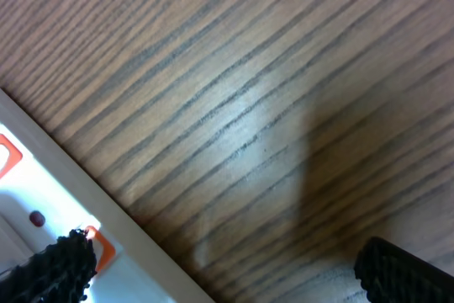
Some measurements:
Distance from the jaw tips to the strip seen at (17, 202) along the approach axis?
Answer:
0.6 inches
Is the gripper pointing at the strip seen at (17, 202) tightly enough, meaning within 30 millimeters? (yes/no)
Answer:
No
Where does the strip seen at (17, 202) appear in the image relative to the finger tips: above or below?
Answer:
Above
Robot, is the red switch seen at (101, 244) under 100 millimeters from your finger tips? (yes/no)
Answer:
Yes
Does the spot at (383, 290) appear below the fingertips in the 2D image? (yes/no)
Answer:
Yes
